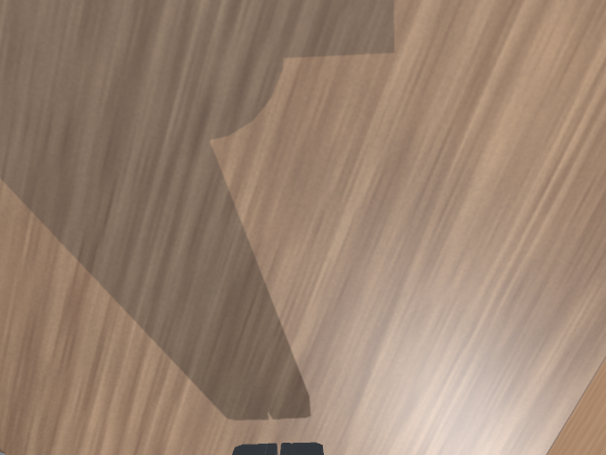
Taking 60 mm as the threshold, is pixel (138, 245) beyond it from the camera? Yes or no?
yes
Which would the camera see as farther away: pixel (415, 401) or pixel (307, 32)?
I think pixel (415, 401).
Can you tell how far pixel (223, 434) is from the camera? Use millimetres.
It's 126 mm away.
